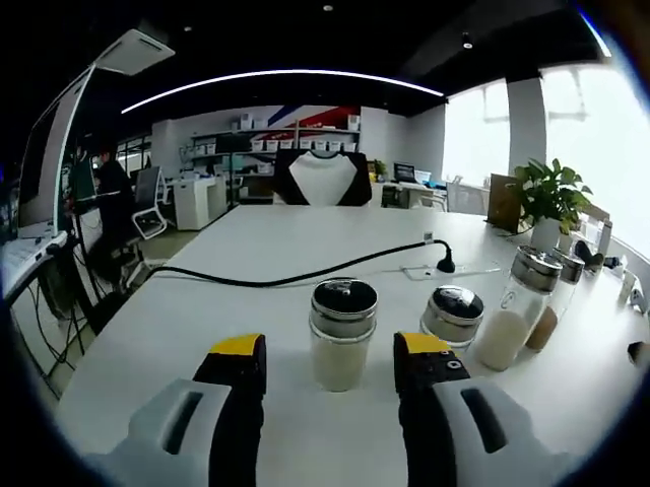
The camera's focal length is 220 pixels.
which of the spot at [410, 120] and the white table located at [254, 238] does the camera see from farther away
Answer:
spot at [410, 120]
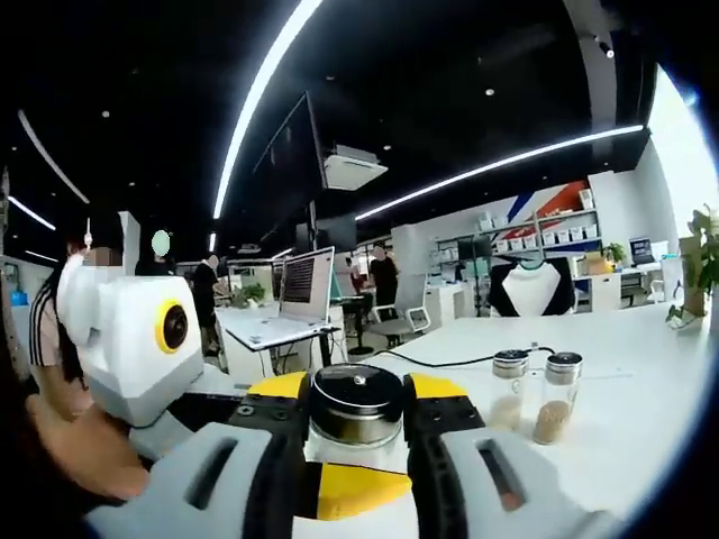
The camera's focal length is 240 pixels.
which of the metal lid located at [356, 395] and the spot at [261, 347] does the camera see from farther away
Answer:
spot at [261, 347]
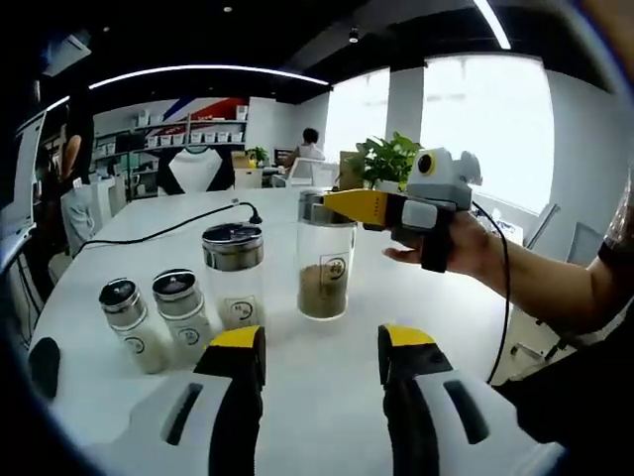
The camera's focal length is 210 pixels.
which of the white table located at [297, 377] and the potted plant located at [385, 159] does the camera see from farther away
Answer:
potted plant
